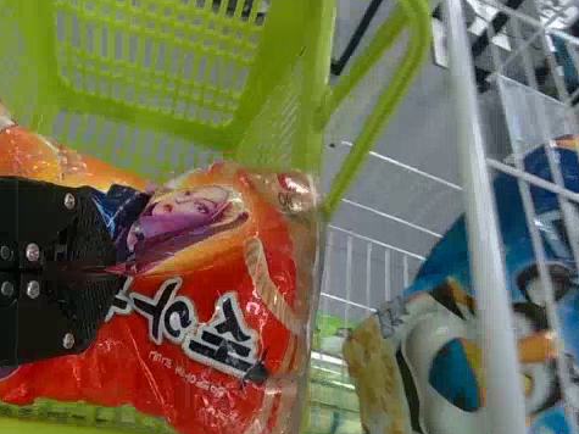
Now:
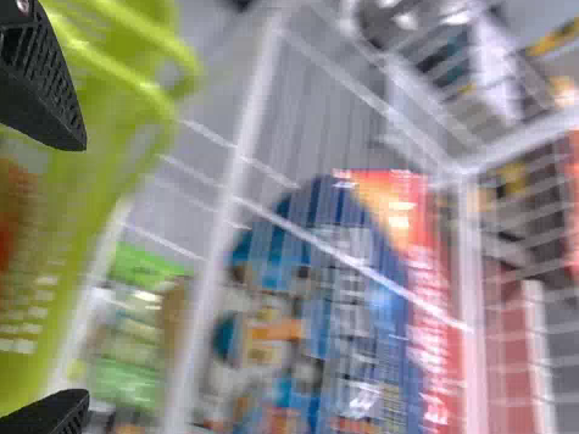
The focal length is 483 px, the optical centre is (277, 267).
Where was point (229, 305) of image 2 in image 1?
[443, 333]
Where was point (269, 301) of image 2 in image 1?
hidden
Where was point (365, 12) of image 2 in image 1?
hidden
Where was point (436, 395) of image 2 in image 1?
out of view
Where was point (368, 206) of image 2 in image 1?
out of view
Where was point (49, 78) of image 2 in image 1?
moved
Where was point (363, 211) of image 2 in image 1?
out of view
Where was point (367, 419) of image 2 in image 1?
out of view
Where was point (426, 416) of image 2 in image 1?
out of view
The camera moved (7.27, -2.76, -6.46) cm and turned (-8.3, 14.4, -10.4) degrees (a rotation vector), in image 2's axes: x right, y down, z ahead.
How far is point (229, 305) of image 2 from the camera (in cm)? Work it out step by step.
In image 1: (443, 333)
Lens distortion: small
Without the rotation = (443, 333) rotated by (8.3, -14.4, 10.4) degrees = (307, 278)
Disparity in x = 307 - 229 = 78 px
Pixels from centre = 307 - 277 = 30 px
Depth = (focal length * move right - pixels from centre * move ahead) / disparity = (483 * 7.27 - 30 * (-6.46)) / 78 = (3511.41 - (-193.8)) / 78 = 3705.21 / 78 = 47.5 cm
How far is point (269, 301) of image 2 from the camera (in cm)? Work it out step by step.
In image 1: hidden, so can't triangulate
Depth: about 44.9 cm
